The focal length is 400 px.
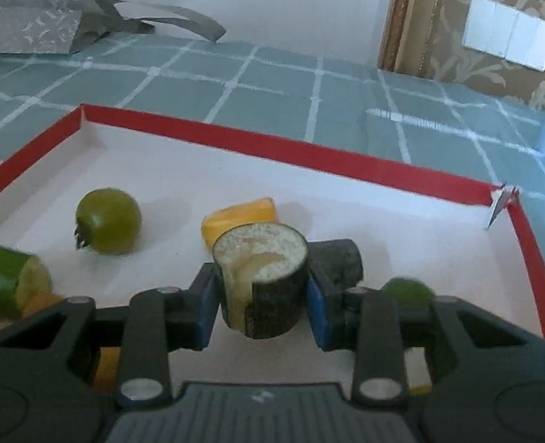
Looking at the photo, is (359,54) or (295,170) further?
(359,54)

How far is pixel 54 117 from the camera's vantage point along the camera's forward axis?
32.4cm

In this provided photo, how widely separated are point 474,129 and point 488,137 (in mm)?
21

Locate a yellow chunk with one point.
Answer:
(241, 216)

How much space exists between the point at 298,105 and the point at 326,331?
0.336 m

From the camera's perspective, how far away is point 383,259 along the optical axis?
23.5cm

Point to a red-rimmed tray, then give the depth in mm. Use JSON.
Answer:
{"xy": [290, 151], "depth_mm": 266}

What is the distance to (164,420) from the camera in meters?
0.052

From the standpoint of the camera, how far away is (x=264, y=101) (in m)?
0.396

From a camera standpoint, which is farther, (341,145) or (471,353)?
(341,145)

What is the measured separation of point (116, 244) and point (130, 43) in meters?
0.412

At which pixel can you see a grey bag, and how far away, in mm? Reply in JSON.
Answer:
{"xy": [22, 10], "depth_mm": 405}

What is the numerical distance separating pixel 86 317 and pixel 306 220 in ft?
0.607

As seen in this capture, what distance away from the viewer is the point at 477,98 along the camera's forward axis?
51.8 cm

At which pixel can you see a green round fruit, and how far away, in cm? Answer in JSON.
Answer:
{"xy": [108, 220], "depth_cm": 19.3}

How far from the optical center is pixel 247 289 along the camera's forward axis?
0.407ft

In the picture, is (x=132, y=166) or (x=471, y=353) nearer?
(x=471, y=353)

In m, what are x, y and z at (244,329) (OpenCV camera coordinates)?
(-0.009, 0.037, 0.134)

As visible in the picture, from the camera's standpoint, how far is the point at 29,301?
15.7 centimetres

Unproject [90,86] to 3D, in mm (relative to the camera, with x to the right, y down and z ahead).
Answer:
(-191, -138, 380)

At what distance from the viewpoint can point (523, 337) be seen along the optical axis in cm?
6.8
